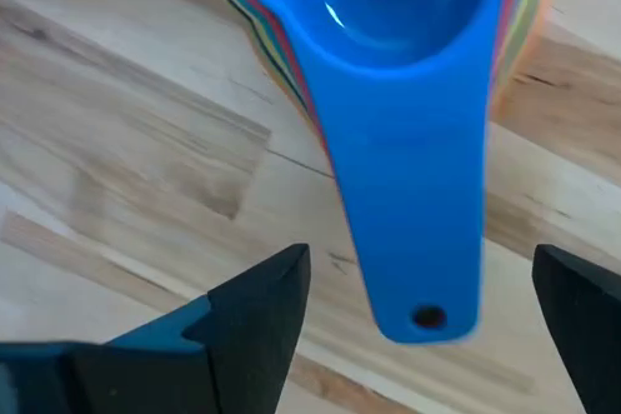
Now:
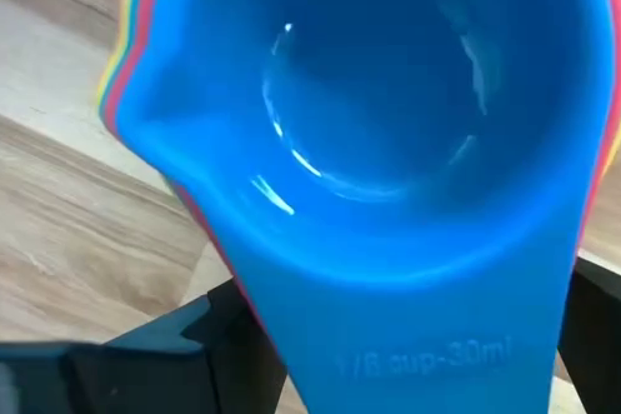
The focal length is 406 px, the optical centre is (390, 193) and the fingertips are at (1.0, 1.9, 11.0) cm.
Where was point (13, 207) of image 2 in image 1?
[126, 128]
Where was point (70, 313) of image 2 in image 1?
[158, 211]
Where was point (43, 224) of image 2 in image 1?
[147, 141]
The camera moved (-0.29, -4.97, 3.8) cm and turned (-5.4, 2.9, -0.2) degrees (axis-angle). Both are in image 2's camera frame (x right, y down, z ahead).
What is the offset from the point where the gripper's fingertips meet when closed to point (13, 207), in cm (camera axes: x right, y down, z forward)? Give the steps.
In image 1: (126, 128)
Lens distortion: small
Corrected for the turn = (126, 128) rotated by (5.4, -2.9, 0.2) degrees = (90, 84)
Disparity in y = 84 - 207 = -123 px
Pixels from centre = 84 - 193 = -109 px
Depth = (focal length × move down - pixels from centre × move ahead) / disparity = (406 × (-4.97) - (-109) × 3.8) / (-123) = (-2017.82 - (-414.2)) / (-123) = -1603.62 / (-123) = 13.0 cm
Right of the camera = (x - centre x) × depth / focal length = (13 - 390) × 13.0 / 406 = -12.1 cm
Down from the camera = (y - centre y) × depth / focal length = (207 - 193) × 13.0 / 406 = 0.4 cm
Offset = (right, down, depth) - fingertips = (-12.1, 0.4, 13.0) - (1.0, 1.9, 11.0) = (-13.1, -1.5, 2.0) cm
Is that point where the fingertips would close? no
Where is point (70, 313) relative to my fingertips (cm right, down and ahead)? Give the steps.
In image 1: (158, 211)
Lens distortion: small
Corrected for the turn = (158, 211) rotated by (5.4, -2.9, 0.2) degrees = (130, 172)
Disparity in y = 172 - 313 = -141 px
Pixels from centre = 172 - 193 = -21 px
Depth = (focal length × move down - pixels from centre × move ahead) / disparity = (406 × (-4.97) - (-21) × 3.8) / (-141) = (-2017.82 - (-79.8)) / (-141) = -1938.02 / (-141) = 13.7 cm
Right of the camera = (x - centre x) × depth / focal length = (70 - 390) × 13.7 / 406 = -10.8 cm
Down from the camera = (y - centre y) × depth / focal length = (313 - 193) × 13.7 / 406 = 4.0 cm
Offset = (right, down, depth) - fingertips = (-10.8, 4.0, 13.7) - (1.0, 1.9, 11.0) = (-11.8, 2.1, 2.7) cm
Is that point where the fingertips would close? no
